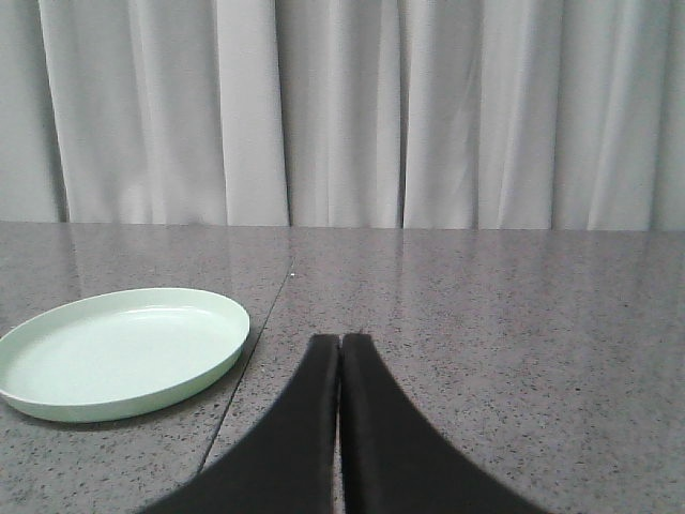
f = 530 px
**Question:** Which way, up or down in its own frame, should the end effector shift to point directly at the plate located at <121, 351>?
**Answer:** Shift down.

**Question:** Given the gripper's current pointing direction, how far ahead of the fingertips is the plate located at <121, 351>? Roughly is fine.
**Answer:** Approximately 27cm.

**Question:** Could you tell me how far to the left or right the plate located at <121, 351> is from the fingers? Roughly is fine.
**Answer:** It's 17cm left.

